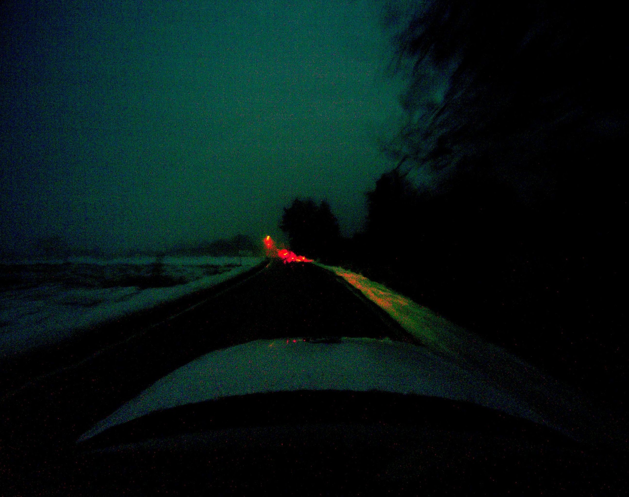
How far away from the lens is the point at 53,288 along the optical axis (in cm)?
888

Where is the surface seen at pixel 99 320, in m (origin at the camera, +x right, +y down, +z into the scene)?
(-4.58, 1.51, 4.91)

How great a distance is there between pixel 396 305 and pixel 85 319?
23.0ft

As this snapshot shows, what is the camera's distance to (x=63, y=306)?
20.5ft

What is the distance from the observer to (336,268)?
18977mm

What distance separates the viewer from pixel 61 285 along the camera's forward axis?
1069cm

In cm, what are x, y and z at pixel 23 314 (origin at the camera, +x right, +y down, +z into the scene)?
(-680, 152, 542)

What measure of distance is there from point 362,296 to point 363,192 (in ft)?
26.3

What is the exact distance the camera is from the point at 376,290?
8.15 meters

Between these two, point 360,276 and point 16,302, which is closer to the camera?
point 16,302

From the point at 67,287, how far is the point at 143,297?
14.6 feet

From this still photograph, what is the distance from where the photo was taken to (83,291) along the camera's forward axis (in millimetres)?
8485

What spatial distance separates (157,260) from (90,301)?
3.61 m

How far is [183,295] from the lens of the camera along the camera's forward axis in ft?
25.6

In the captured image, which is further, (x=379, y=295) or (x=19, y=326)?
(x=379, y=295)

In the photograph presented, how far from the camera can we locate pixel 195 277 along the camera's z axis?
1293 centimetres

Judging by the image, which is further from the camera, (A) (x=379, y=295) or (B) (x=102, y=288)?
(B) (x=102, y=288)

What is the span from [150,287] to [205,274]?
5.35 metres

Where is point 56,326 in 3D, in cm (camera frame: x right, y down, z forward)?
(-515, 153, 462)

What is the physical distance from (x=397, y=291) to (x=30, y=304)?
10830 millimetres

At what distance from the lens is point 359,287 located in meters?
8.97

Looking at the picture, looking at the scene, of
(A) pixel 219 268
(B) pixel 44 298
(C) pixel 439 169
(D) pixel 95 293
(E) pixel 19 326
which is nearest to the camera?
(C) pixel 439 169

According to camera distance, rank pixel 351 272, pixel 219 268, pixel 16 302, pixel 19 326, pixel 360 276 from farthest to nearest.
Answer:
1. pixel 219 268
2. pixel 351 272
3. pixel 360 276
4. pixel 16 302
5. pixel 19 326
